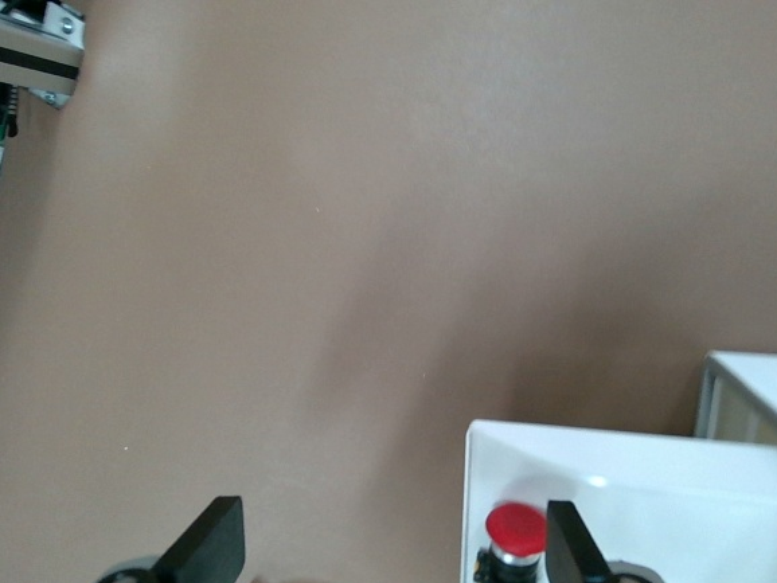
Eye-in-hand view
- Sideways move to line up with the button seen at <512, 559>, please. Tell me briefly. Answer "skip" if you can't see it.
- Close to 0.057 m to the right.
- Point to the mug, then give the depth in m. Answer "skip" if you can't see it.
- skip
